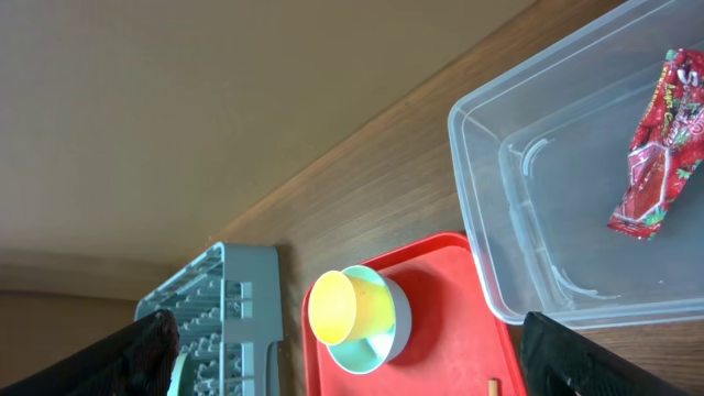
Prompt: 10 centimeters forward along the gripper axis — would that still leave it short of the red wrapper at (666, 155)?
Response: Yes.

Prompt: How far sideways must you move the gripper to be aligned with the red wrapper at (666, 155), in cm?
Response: Probably 22.7 centimeters to the right.

